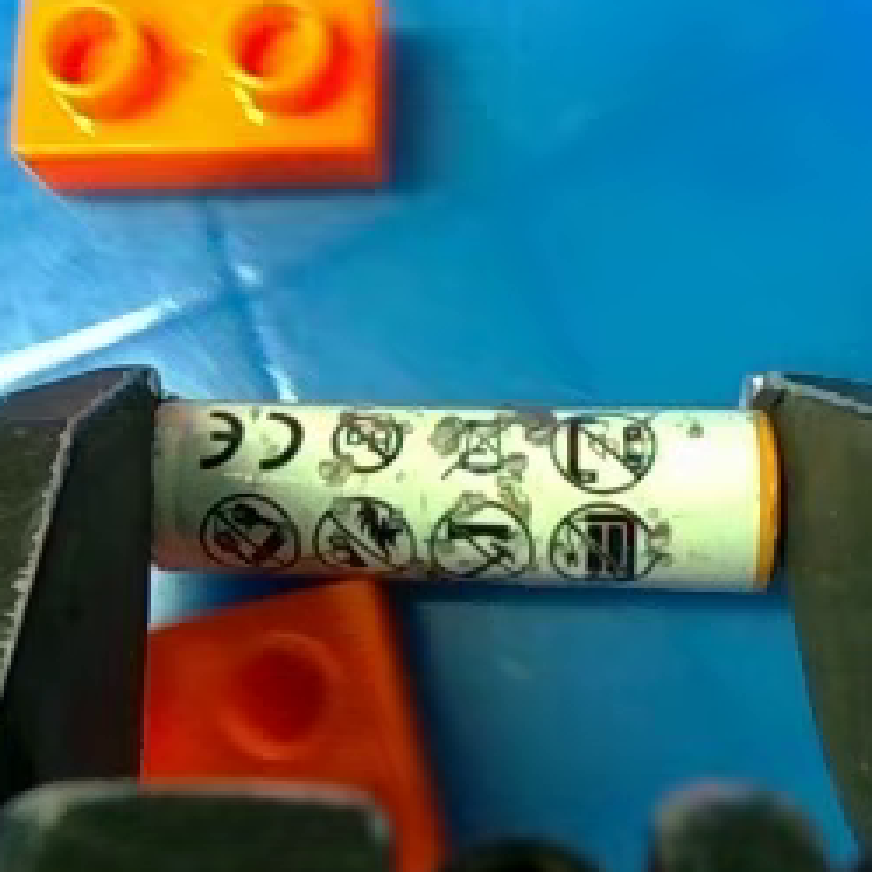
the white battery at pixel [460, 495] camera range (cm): 11.0
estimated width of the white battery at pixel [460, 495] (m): 0.014
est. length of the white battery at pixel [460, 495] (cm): 4.9
